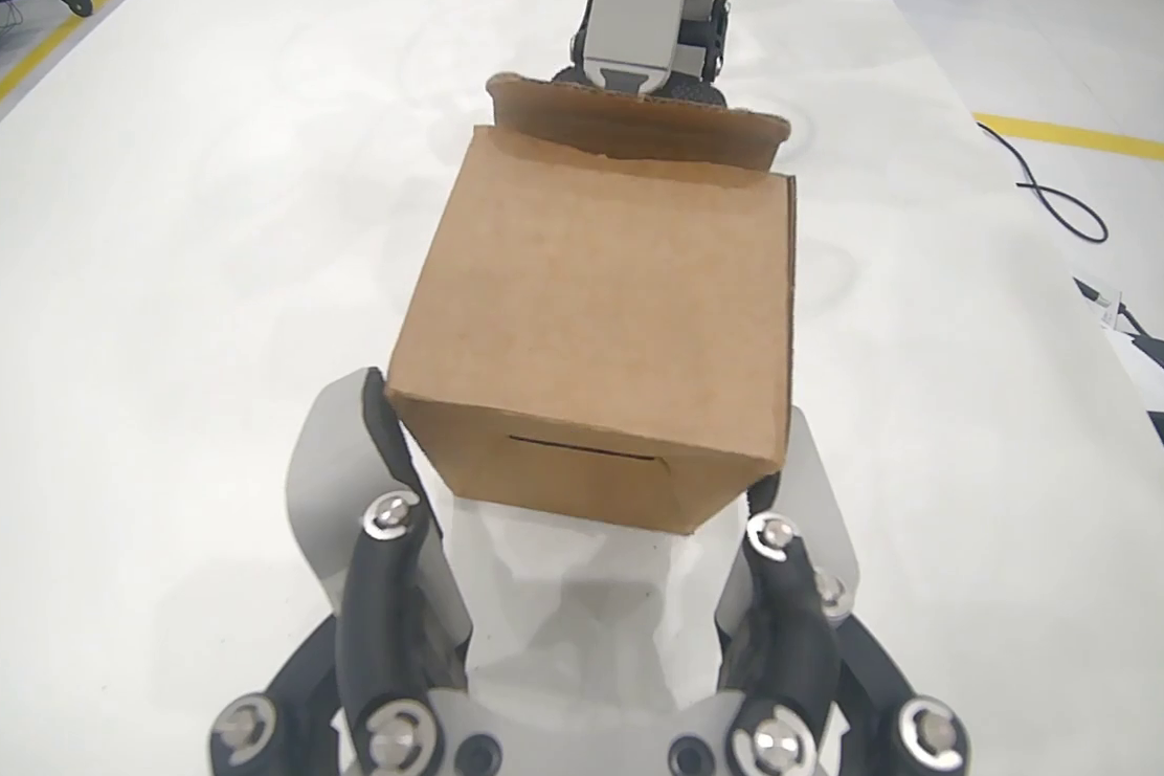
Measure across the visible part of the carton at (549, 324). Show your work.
True size ≈ 8.1 cm
Edges: (411, 301), (792, 365)
Size in the image = √((792 − 411)² + (365 − 301)²) = 386 px
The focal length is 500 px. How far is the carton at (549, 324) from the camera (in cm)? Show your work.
Distance = focal length × true size ÷ size in the image = 500 × 8.1 ÷ 386 = 10.5 cm
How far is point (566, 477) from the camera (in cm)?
12.6
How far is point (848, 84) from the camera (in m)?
0.320
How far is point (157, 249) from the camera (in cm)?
21.3
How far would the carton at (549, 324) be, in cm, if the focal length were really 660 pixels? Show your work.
Distance = focal length × true size ÷ size in the image = 660 × 8.1 ÷ 386 = 13.8 cm
